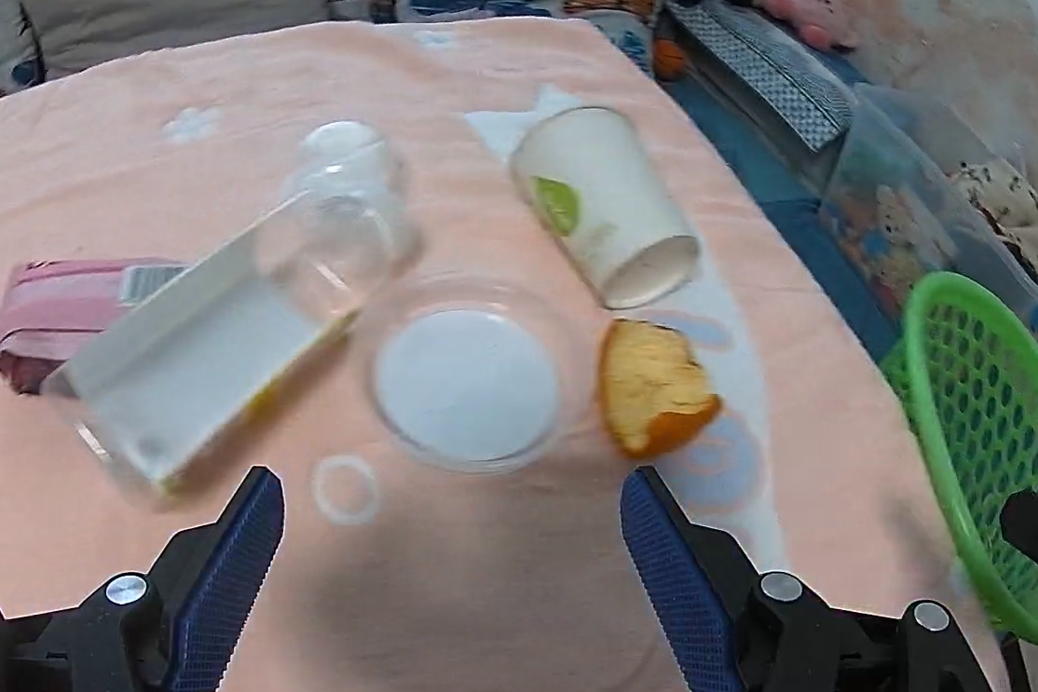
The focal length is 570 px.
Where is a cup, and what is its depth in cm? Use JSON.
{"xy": [580, 166], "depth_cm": 24.7}
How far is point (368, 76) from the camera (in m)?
0.38
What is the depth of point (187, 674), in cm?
6.1
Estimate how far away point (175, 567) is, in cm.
7.7
